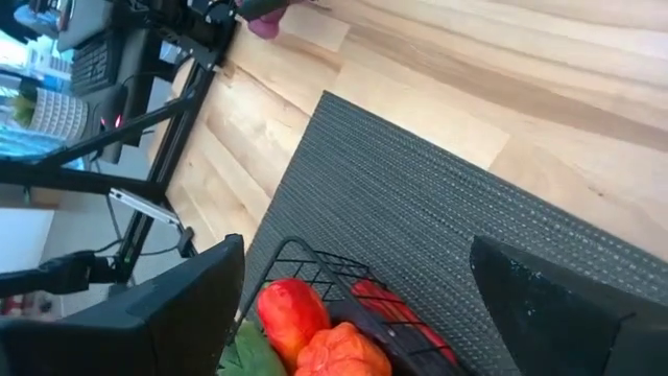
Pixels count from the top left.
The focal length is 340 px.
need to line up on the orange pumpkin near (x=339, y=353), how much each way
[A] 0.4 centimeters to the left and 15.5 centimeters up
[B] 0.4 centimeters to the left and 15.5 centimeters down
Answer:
[B] 0.4 centimeters to the left and 15.5 centimeters down
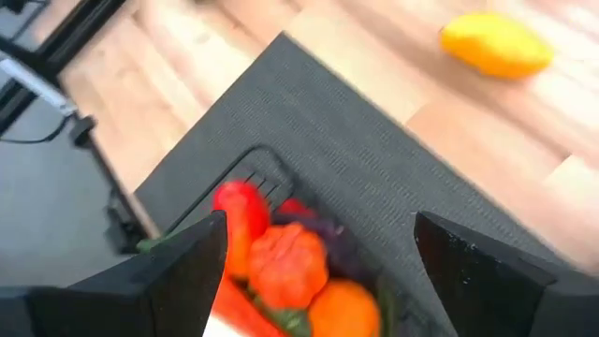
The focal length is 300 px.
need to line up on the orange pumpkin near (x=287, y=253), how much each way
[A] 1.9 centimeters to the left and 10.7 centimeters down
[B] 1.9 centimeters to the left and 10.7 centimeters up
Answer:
[A] 1.9 centimeters to the left and 10.7 centimeters down
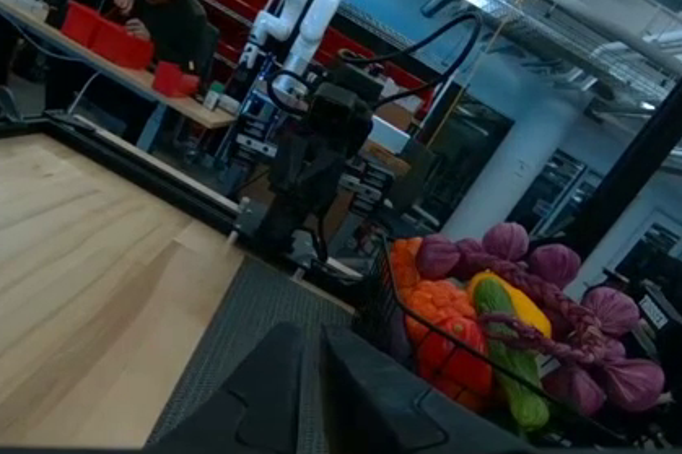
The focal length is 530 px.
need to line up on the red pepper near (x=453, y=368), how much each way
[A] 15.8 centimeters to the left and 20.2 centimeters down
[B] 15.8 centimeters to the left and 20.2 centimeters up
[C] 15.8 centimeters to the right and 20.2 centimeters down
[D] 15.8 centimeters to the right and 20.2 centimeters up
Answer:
[C] 15.8 centimeters to the right and 20.2 centimeters down
